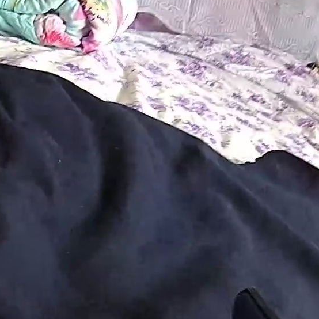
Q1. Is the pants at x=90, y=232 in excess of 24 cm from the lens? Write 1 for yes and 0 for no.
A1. 0

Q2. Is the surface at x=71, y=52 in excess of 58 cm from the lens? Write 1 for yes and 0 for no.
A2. 0

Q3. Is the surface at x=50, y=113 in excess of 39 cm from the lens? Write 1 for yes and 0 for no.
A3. 0

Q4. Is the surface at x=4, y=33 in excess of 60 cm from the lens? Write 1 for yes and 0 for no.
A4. 0

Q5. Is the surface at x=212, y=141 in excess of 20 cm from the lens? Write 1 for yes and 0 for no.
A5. 1

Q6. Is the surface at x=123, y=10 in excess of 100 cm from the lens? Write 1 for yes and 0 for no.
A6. 0

